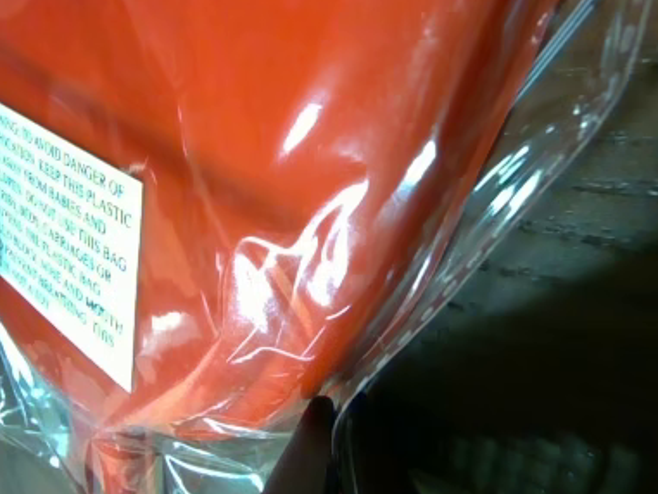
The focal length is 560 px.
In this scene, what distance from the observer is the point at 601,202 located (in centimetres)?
6.1

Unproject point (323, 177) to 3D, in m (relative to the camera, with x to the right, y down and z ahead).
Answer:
(-0.001, -0.010, 0.082)

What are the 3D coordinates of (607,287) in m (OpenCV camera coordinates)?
(0.031, 0.005, 0.063)

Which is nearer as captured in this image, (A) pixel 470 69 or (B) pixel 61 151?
(A) pixel 470 69

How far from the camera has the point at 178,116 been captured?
99 mm

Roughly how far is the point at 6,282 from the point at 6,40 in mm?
67

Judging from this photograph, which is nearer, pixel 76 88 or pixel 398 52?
pixel 398 52

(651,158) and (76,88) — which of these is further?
(76,88)

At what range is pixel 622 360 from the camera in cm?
6.3

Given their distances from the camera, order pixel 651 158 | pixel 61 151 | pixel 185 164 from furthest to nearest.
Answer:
pixel 61 151, pixel 185 164, pixel 651 158

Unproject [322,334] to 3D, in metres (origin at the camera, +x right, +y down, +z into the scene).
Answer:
(-0.001, 0.014, 0.089)

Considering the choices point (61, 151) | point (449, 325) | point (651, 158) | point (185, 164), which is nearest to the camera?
point (651, 158)

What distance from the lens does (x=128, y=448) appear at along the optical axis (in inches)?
5.97

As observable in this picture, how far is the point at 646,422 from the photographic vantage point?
62mm

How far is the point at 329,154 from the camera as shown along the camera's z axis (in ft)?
0.262

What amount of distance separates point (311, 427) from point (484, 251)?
3.4 cm

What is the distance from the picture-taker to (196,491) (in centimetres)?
13.8

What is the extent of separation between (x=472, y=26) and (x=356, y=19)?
0.052 ft

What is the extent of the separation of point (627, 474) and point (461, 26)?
0.182ft

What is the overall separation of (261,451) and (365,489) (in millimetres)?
54

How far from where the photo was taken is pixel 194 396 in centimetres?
11.8

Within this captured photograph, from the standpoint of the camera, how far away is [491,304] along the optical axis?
7.4 centimetres

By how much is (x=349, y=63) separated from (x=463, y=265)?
0.031 metres
